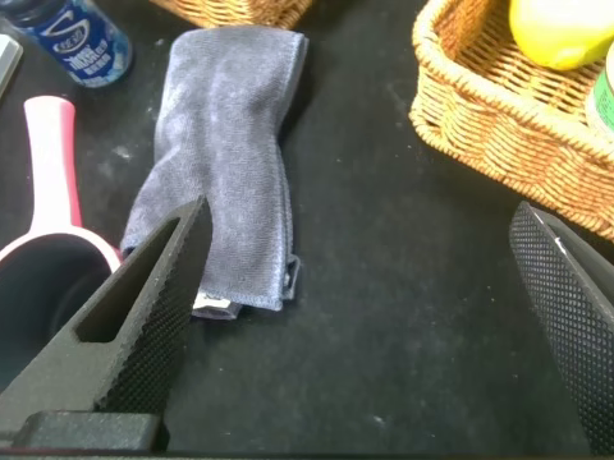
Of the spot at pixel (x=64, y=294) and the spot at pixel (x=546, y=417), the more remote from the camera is the spot at pixel (x=64, y=294).
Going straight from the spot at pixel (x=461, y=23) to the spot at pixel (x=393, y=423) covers 0.210 meters.
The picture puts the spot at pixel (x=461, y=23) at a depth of 0.216 meters.
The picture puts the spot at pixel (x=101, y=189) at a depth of 0.285 meters.
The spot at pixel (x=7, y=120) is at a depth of 0.323 meters.
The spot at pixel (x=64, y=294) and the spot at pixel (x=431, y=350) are 0.214 meters apart.
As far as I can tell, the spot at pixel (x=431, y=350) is 0.210 meters from the camera.
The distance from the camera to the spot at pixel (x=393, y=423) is 0.204 meters.
